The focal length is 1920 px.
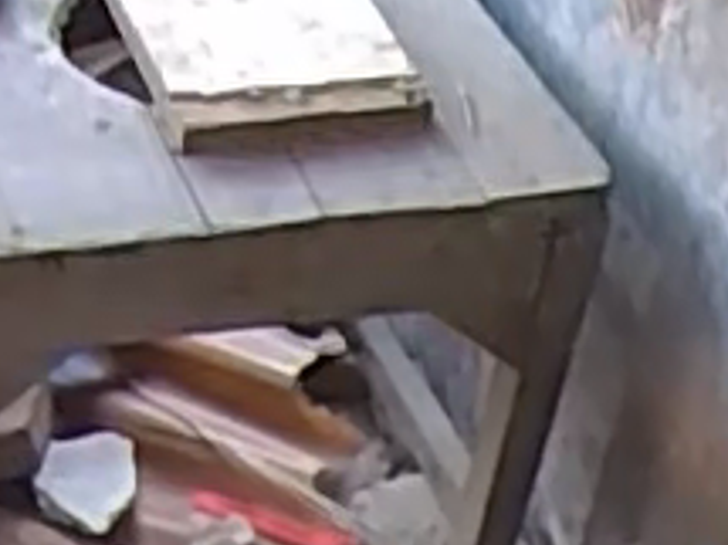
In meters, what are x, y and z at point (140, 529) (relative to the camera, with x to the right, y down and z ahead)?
(-0.171, 0.196, 1.456)

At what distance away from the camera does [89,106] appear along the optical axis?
1.113 metres

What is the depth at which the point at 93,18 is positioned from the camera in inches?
46.83

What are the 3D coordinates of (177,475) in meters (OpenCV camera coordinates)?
(-0.145, 0.158, 1.489)

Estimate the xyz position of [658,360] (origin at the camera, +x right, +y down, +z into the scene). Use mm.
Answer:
(186, 56, 1221)

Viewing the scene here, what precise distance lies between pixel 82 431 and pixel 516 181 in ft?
1.801

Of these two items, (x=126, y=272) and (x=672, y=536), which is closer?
(x=126, y=272)

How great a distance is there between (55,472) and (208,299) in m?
0.426

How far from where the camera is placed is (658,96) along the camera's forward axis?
1.139 meters

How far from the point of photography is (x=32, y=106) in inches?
44.11

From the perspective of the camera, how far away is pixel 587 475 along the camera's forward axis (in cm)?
132.4

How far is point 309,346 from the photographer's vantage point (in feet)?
5.028

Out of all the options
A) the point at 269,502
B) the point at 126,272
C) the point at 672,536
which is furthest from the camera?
the point at 269,502

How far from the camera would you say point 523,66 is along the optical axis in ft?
3.959

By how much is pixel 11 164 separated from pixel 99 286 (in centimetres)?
9.2

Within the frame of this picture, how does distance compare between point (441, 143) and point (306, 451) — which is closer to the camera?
point (441, 143)

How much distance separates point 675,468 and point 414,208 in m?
0.280

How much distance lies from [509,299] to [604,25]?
20.3 centimetres

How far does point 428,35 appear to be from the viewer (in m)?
1.240

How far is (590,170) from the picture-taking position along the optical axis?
43.39 inches

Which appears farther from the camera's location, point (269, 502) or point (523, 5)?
point (269, 502)

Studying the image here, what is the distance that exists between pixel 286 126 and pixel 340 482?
44.1 cm

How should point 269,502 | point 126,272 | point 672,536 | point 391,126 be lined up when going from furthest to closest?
1. point 269,502
2. point 672,536
3. point 391,126
4. point 126,272
